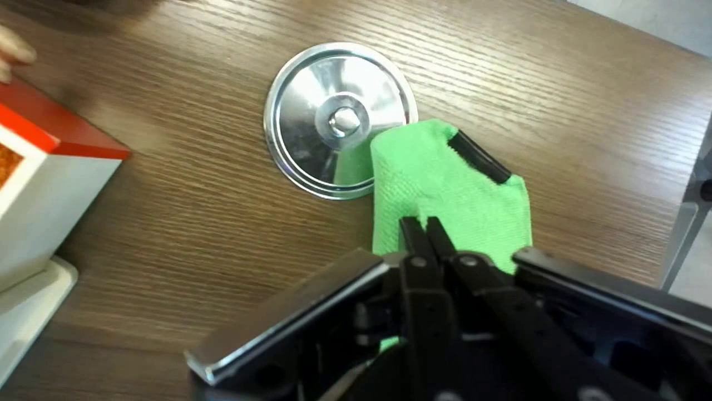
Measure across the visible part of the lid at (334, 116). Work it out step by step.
Physical size ≈ 10.3 cm
Endpoints: (293, 182), (376, 51)
Size in pixels = √((376 - 293)² + (182 - 51)²) = 155 px
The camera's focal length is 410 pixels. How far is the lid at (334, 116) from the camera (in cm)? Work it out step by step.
Distance from the camera = focal length × physical size / size in pixels = 410 × 10.3 / 155 = 27.2 cm
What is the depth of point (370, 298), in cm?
11.6
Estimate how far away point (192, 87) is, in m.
0.262
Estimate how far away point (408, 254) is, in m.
0.140
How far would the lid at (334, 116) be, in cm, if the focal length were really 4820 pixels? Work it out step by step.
Distance from the camera = focal length × physical size / size in pixels = 4820 × 10.3 / 155 = 320.3 cm
